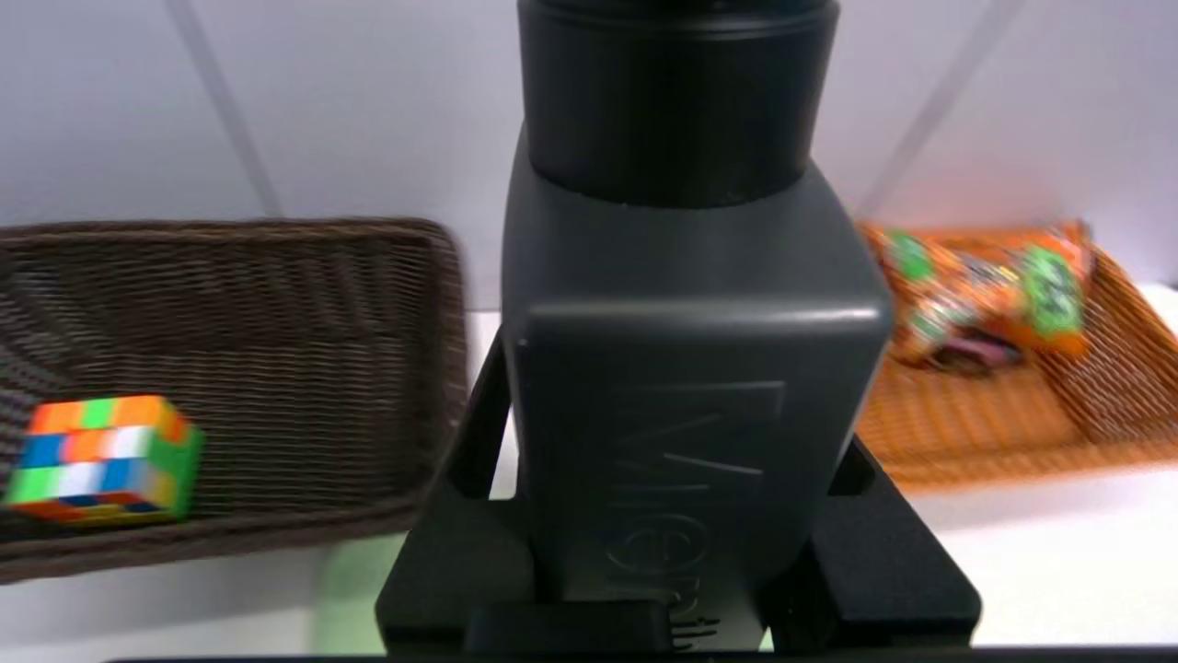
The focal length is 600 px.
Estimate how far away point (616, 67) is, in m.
0.051
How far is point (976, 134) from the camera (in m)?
0.392
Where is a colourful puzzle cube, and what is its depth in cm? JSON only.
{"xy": [104, 472], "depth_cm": 31.0}
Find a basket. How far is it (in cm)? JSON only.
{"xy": [276, 320], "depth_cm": 41.7}
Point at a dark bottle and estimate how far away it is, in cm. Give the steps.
Location: (697, 305)
Edge pixels: (503, 325), (890, 325)
Size in pixels = 890 − 503 = 387 px
True size ≈ 3.3 cm
Depth = focal length × true size ÷ size in pixels = 600 × 3.3 ÷ 387 = 5.1 cm
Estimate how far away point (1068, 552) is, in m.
0.416
